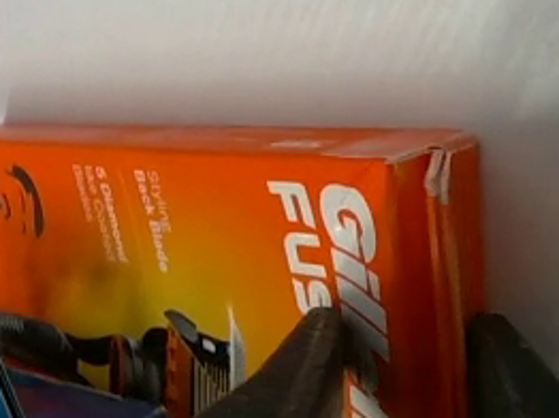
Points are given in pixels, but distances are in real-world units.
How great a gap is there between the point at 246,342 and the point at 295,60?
57mm

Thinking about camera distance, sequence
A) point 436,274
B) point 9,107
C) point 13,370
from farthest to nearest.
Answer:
point 9,107 > point 13,370 > point 436,274

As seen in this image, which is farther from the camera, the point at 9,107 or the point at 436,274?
the point at 9,107

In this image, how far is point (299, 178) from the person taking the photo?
0.14 m

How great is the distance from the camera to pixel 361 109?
16.3 centimetres

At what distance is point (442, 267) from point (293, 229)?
2.7 centimetres

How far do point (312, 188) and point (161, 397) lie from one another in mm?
78

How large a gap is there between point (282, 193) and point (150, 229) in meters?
0.04

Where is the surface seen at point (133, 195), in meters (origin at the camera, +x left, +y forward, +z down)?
(0.029, 0.178, -0.003)

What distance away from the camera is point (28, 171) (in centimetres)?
21.0

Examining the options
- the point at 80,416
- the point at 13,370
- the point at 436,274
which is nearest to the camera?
the point at 436,274

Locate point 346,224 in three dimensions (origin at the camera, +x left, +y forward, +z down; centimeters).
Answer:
(-1.1, 13.4, 0.3)

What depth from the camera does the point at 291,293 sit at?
5.85 inches

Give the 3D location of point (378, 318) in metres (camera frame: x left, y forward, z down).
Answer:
(-0.016, 0.134, 0.018)

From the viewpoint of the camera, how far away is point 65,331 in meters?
0.22

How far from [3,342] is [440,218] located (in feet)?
0.49

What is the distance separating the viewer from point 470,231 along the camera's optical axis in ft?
0.47

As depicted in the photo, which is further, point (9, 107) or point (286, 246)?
point (9, 107)

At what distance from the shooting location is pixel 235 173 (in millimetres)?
152

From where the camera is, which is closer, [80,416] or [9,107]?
[80,416]

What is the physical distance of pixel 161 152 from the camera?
16.8cm

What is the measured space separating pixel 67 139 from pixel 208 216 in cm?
5.3

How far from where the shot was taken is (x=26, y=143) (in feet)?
0.68
